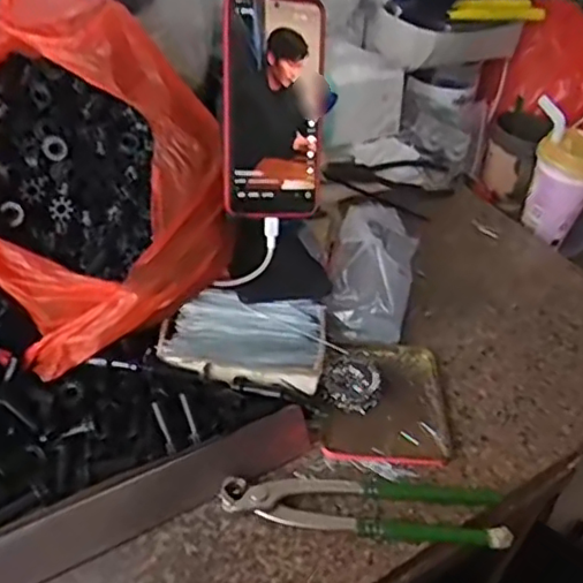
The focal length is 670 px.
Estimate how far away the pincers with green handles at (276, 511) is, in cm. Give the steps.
Opposite edges: (221, 507), (508, 528)
Physical span ≈ 20.1 cm
Span in the image = √((508 - 221)² + (528 - 507)²) = 288 px
Depth = focal length · physical span / span in the image = 670 · 20.1 / 288 = 46.8 cm
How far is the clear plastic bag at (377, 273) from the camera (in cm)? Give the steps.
Opposite edges: (380, 204), (362, 343)
Physical span ≈ 12.5 cm
Span in the image = √((380 - 362)² + (343 - 204)²) = 140 px
Depth = focal length · physical span / span in the image = 670 · 12.5 / 140 = 59.8 cm
